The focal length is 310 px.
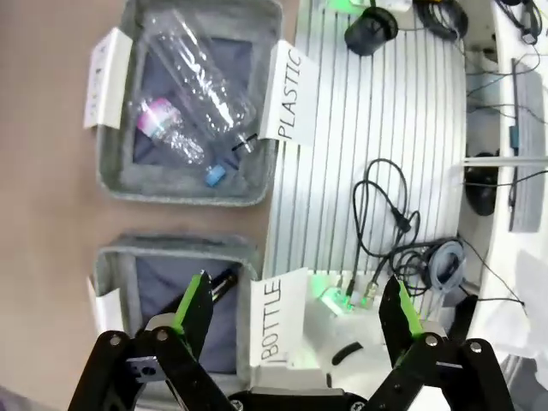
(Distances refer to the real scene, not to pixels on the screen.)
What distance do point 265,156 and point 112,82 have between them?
0.225 metres

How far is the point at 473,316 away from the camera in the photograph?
63.4cm

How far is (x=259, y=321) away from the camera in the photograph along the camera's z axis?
1.265ft

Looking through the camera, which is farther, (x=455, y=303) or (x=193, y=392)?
(x=455, y=303)

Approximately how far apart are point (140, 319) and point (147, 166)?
9.97 inches

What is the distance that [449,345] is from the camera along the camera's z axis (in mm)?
90

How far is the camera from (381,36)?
51.9cm

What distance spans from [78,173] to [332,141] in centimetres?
48.9

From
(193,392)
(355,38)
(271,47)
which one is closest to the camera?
(193,392)

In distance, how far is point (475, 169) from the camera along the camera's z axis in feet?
2.187

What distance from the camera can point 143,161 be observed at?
437 mm

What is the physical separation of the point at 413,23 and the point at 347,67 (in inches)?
9.75

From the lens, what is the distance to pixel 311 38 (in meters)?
0.604

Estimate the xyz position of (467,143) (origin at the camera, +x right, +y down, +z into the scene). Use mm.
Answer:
(506, -174, 689)

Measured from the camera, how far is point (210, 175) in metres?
0.421

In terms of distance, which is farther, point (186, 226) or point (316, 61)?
point (316, 61)

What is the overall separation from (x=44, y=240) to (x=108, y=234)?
0.131 m

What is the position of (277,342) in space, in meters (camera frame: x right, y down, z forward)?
(0.006, 0.190, 0.416)

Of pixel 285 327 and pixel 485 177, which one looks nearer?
pixel 285 327

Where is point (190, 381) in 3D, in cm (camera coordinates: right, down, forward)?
(-2.4, 4.9, 7.7)

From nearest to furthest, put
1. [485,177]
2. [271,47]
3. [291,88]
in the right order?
[291,88], [271,47], [485,177]

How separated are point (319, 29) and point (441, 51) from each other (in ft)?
1.091

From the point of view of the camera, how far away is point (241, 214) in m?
0.477
